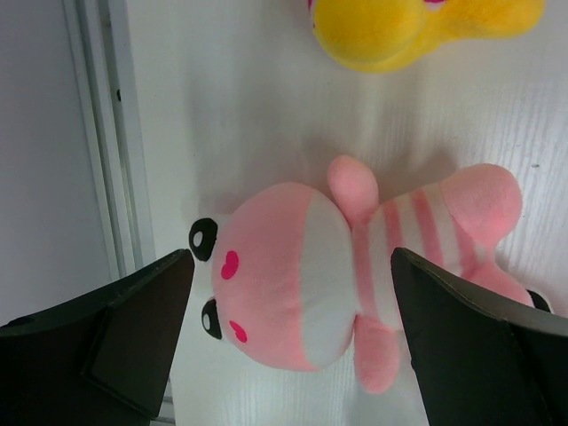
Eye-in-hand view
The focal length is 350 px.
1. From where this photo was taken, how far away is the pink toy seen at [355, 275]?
Around 19.4cm.
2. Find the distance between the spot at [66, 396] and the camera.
Depth: 6.9cm.
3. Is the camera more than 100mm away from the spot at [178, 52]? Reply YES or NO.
YES
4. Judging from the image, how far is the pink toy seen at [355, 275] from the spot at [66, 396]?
Approximately 14.9cm.
